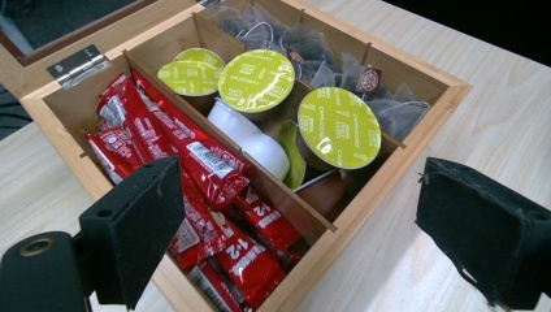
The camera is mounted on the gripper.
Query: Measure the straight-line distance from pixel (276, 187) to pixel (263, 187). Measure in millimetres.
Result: 18 mm
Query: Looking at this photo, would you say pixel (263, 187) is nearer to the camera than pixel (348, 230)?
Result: no
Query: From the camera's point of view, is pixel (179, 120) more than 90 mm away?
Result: yes
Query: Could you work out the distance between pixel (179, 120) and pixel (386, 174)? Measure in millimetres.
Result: 141 mm
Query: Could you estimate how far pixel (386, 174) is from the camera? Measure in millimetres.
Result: 162 mm
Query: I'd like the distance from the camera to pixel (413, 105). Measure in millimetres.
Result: 206 mm
